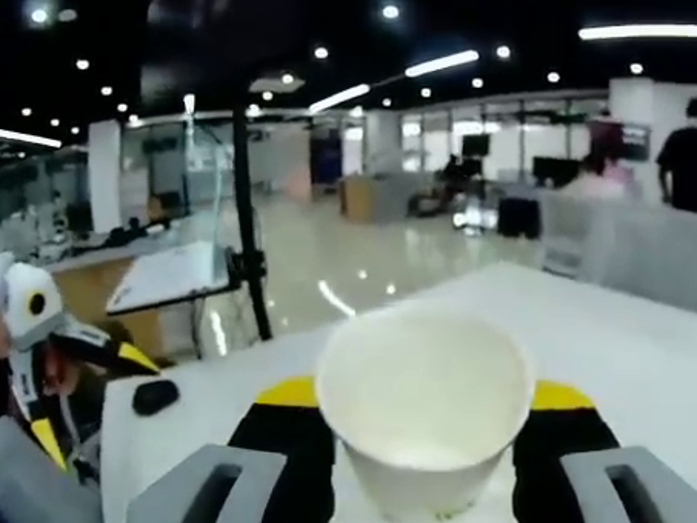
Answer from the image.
Query: The surface at x=633, y=106 is how far from the surface at x=360, y=119, in feet?
Result: Straight line: 15.0 ft.
Query: Which is nearer to the camera, would you say: the surface at x=190, y=400 or the surface at x=633, y=106?
Result: That's the surface at x=190, y=400.
Query: Along the viewing direction, how far away is the surface at x=360, y=119, in feet?
Result: Depth: 18.0 ft.
Query: How far away does the surface at x=294, y=162 sit from the point where this was shot, in feet?
Result: It's about 19.3 ft away.
Query: Does the surface at x=282, y=208 appear deeper in the image than the surface at x=325, y=91? (yes/no)
Result: yes
Query: Give me the depth of the surface at x=440, y=69. In feet, please.
Result: Around 16.0 ft.
